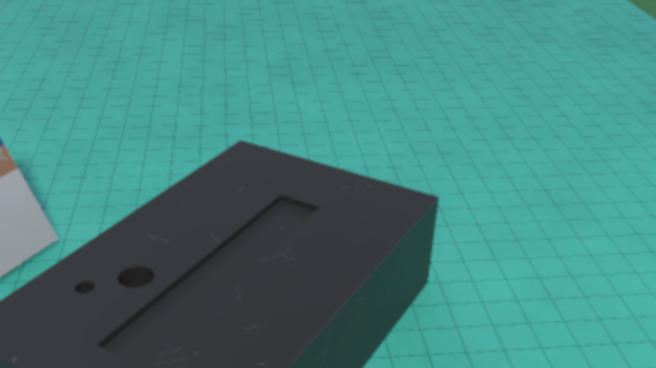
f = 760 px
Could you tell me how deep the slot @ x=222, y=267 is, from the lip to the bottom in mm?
Approximately 3 mm.
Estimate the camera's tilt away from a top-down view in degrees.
Approximately 61 degrees.
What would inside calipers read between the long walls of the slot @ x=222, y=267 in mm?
Approximately 22 mm.
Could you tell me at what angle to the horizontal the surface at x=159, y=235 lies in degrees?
Approximately 0 degrees.
